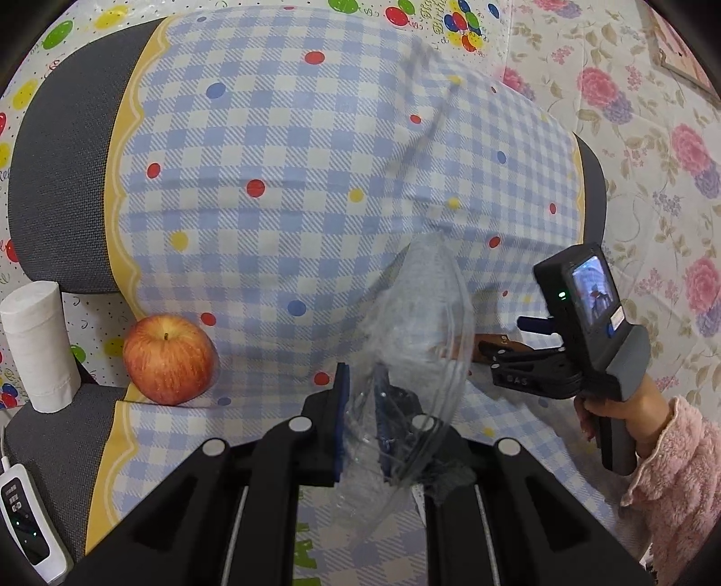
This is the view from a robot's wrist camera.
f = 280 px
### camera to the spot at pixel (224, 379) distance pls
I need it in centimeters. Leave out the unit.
23.7

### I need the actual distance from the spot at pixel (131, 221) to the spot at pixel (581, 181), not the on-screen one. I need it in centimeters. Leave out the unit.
55.2

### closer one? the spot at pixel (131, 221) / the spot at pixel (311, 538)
spot at pixel (311, 538)

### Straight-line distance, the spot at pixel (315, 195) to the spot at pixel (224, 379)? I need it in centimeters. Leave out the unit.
18.6

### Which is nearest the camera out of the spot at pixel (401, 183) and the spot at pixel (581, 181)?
spot at pixel (401, 183)

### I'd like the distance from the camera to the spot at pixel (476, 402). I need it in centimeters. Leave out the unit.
23.2

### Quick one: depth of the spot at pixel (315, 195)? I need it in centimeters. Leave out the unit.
18.2

